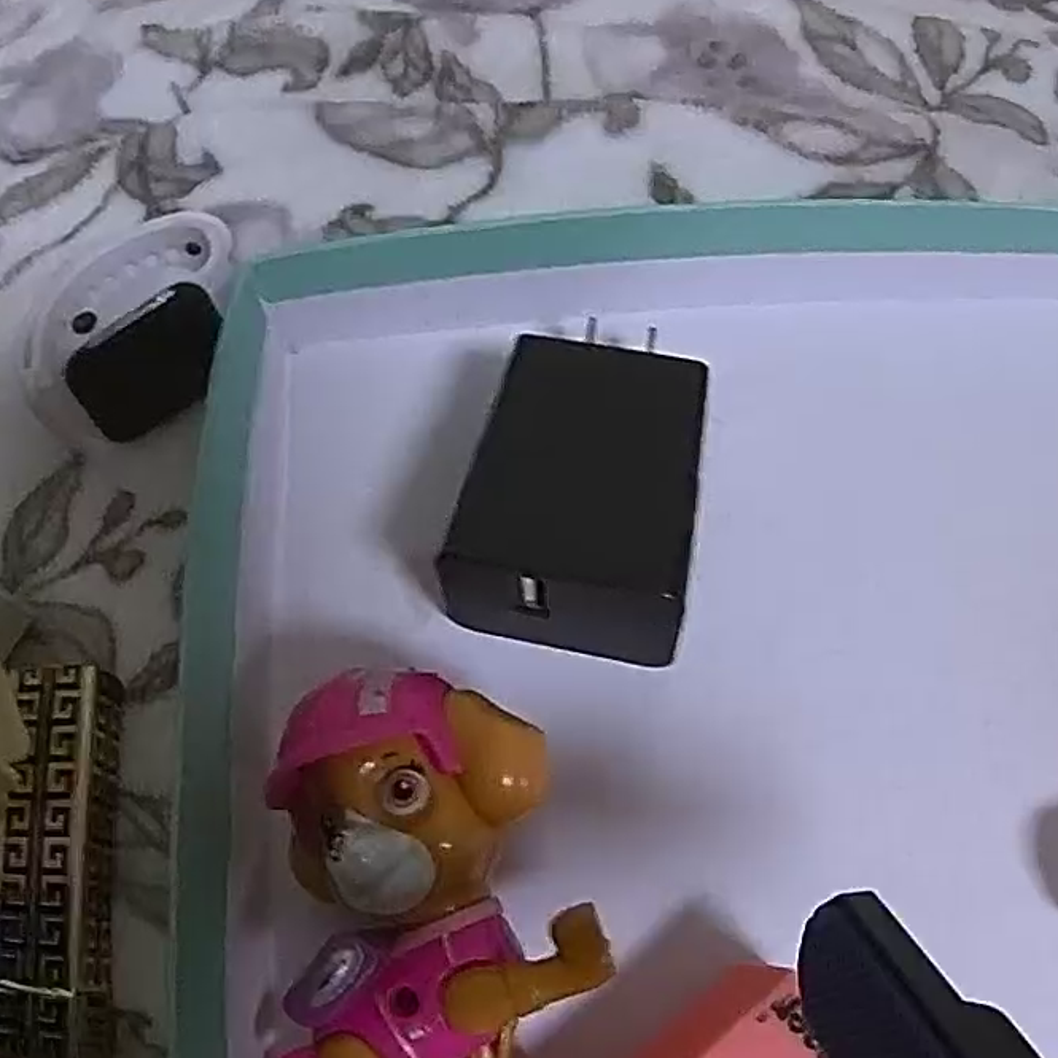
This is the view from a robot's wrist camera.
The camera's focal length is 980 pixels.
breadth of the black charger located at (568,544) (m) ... 0.039
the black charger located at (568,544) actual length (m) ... 0.056
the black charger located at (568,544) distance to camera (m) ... 0.156
